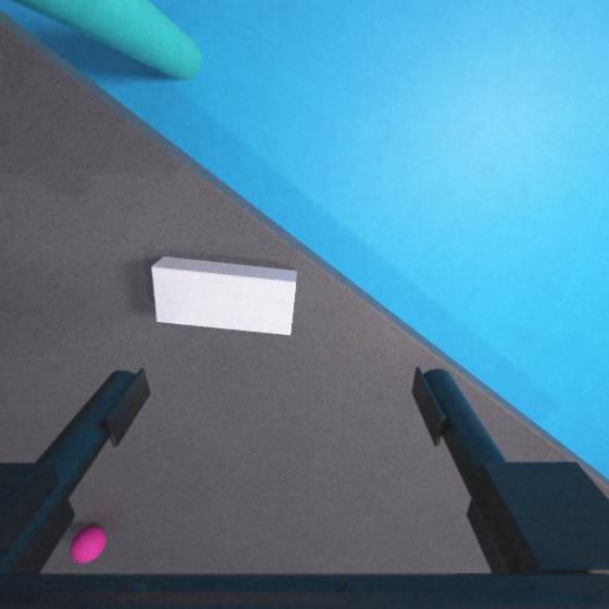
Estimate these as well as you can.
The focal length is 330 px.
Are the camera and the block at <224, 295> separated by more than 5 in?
Yes.
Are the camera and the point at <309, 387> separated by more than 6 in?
Yes.
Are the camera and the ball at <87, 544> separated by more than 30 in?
No.
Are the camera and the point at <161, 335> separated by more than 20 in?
No.
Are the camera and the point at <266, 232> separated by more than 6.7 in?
Yes.
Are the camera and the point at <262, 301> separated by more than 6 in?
Yes.
